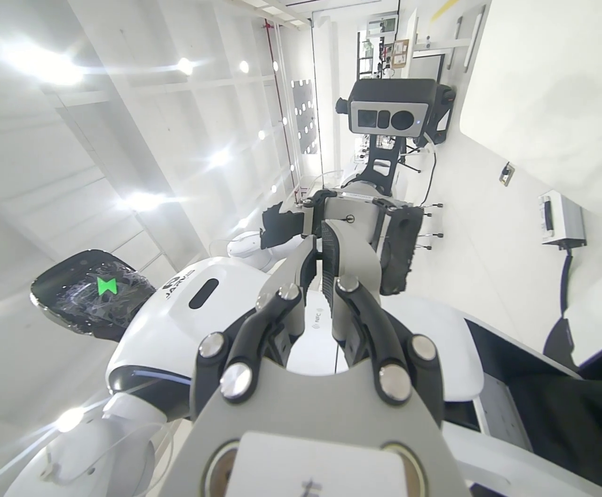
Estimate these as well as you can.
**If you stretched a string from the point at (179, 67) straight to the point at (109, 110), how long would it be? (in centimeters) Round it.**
Around 140 centimeters

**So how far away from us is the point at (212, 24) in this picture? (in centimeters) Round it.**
Around 383 centimeters

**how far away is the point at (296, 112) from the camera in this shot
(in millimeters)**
Around 6257 millimeters

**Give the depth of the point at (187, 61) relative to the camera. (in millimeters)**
Around 3494 millimeters

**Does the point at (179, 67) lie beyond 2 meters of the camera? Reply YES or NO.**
YES

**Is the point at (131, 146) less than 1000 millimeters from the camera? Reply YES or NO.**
NO

